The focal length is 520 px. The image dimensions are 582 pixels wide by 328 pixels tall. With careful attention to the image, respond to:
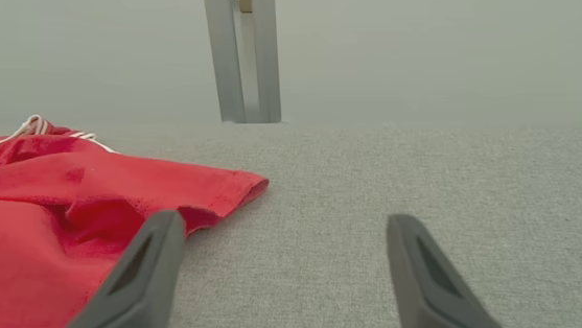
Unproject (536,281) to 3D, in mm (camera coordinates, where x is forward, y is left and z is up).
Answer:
(272, -128, -62)

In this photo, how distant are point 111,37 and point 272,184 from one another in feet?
1.681

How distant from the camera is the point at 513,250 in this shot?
11.63 inches

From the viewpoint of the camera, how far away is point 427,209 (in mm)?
333

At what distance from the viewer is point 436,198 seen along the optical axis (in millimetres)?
343

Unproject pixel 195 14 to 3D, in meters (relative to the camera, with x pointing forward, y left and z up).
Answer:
(0.736, 0.135, 0.213)

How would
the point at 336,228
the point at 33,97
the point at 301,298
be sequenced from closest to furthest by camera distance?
the point at 301,298
the point at 336,228
the point at 33,97

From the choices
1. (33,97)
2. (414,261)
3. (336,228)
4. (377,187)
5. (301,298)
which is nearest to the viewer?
(414,261)

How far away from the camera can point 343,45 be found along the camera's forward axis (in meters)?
0.737

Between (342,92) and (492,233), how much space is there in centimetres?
48.4

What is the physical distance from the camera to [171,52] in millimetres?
766

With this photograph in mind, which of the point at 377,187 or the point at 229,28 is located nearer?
the point at 377,187

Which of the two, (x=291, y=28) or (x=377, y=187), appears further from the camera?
(x=291, y=28)

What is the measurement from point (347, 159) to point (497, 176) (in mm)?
107

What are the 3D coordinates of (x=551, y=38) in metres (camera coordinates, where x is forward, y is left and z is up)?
(0.716, -0.351, 0.169)

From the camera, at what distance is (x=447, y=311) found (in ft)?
0.268

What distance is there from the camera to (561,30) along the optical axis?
0.710 m

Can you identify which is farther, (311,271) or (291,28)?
(291,28)

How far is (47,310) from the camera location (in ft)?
0.704

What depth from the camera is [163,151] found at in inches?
16.71

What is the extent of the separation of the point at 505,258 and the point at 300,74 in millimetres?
518

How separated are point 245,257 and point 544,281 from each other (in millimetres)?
160

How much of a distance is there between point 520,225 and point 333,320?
14.0 centimetres
